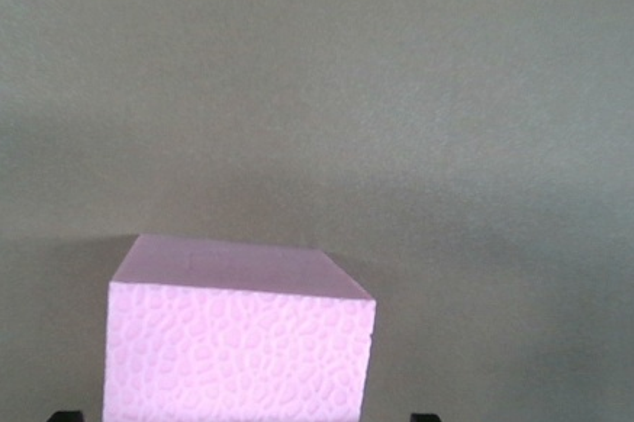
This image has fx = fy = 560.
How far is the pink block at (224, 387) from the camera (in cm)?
11.7
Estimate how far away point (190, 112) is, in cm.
17.6
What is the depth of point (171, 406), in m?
0.117
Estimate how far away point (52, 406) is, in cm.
18.6
